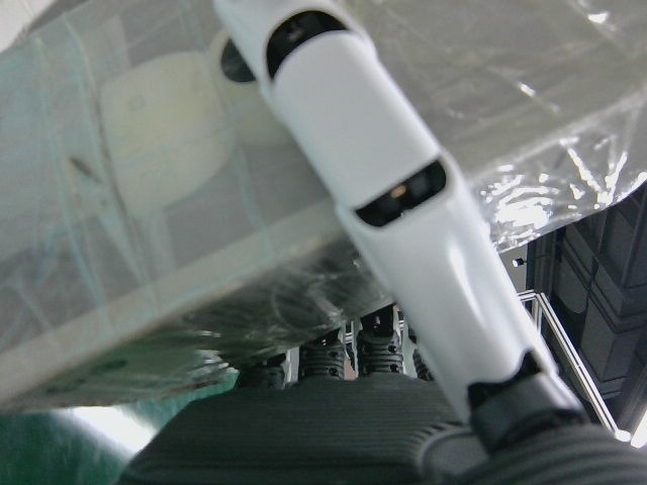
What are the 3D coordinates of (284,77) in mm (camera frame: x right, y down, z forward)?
(-7, -29, 82)

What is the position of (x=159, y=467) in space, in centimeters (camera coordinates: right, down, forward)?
(-4.1, 5.5, 11.5)

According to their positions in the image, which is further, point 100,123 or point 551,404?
point 100,123

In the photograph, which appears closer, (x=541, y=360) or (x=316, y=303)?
(x=541, y=360)

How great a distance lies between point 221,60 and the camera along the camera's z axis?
0.114 meters

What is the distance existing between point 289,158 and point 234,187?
14 mm

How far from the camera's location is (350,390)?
0.123m

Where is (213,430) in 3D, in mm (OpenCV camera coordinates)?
(-26, 43, 110)

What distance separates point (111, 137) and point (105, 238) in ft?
0.089

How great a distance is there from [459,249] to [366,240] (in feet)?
0.049

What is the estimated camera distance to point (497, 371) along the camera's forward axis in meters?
0.073

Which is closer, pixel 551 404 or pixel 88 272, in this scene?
pixel 551 404

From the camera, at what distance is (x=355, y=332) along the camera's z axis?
7.38 inches

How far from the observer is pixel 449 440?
0.084 meters

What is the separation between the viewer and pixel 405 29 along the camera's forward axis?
0.111 m

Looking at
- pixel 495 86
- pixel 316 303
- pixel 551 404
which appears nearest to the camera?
pixel 551 404

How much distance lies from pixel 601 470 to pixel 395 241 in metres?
0.044

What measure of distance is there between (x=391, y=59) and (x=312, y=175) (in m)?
0.037

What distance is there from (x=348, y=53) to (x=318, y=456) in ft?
0.257

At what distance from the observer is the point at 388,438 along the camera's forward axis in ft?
0.310

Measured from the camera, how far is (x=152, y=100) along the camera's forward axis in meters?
0.116

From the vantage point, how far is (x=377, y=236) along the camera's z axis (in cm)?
7.6

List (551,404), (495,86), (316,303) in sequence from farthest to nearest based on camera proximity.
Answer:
(316,303) > (495,86) > (551,404)
